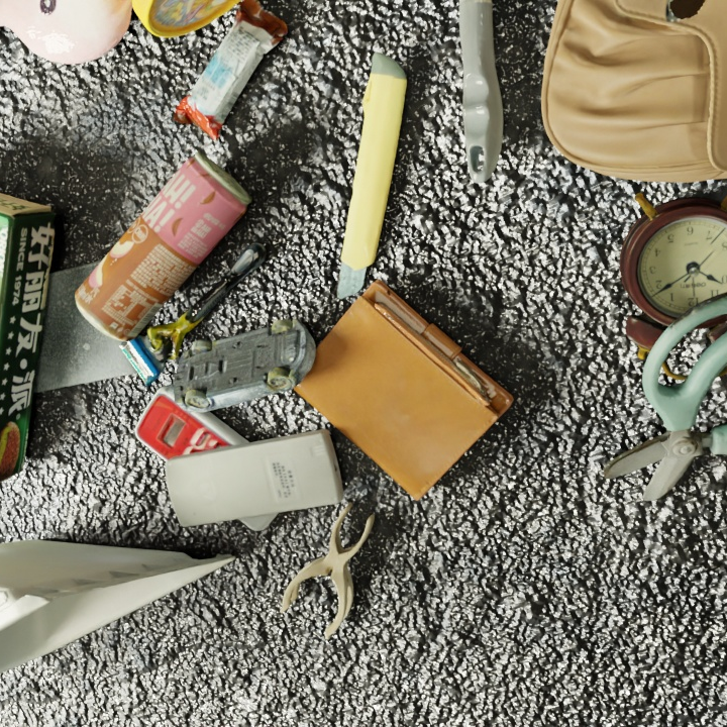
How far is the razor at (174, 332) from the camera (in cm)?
72.2
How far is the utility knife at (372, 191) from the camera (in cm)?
66.2
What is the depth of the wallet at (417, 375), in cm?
67.2
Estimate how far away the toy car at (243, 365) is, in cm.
70.0
